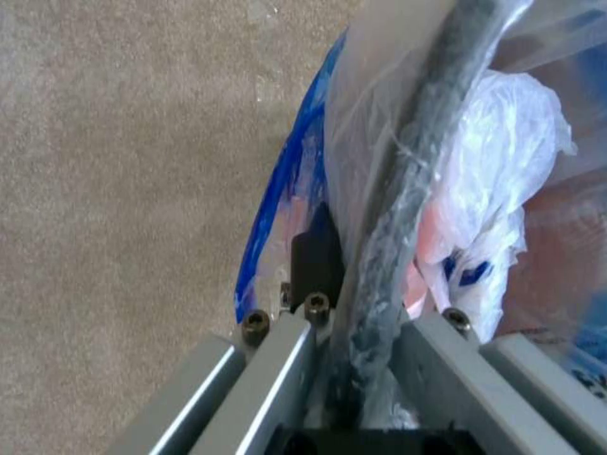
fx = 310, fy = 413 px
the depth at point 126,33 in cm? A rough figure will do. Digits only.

38

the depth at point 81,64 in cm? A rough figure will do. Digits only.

36

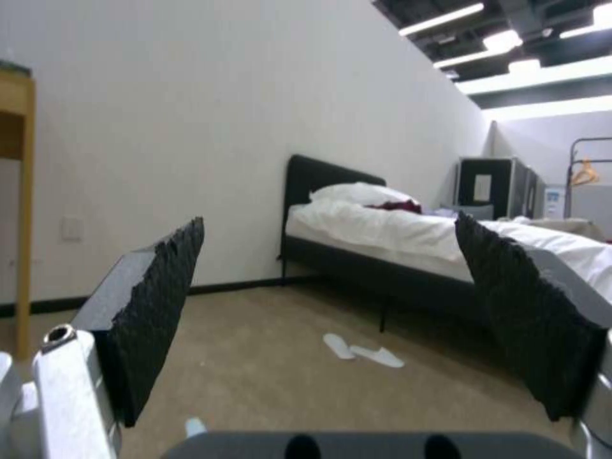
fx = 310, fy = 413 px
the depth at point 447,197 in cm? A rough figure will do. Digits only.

469

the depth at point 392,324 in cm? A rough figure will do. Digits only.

201

